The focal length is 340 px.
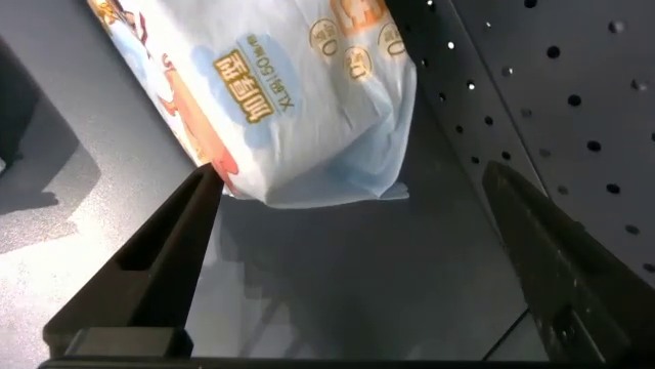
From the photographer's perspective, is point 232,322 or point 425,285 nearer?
point 232,322

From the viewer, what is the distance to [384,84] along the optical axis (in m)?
0.118

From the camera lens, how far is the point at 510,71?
0.626 feet

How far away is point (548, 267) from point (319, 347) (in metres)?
0.151

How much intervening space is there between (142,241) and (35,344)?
0.123 metres

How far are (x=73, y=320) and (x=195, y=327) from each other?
122mm

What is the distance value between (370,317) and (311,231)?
0.226 feet

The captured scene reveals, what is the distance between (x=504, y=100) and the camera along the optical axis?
7.97 inches

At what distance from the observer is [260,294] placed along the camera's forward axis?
0.194 meters

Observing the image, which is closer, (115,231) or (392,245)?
(115,231)

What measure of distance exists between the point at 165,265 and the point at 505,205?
10.4 cm

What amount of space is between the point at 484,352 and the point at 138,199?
247mm

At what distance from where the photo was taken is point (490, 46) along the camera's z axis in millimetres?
192

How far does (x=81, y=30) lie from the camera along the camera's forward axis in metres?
0.161

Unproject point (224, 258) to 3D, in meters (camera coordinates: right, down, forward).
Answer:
(-0.055, 0.039, 0.187)

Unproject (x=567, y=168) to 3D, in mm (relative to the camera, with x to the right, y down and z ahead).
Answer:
(139, -11, 196)

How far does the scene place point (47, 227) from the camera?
15.9 cm

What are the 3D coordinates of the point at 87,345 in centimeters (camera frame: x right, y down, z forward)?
(-4.4, 2.9, 6.4)

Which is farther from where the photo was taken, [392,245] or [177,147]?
[392,245]

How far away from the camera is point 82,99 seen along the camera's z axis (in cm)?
16.3

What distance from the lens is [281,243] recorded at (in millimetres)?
199
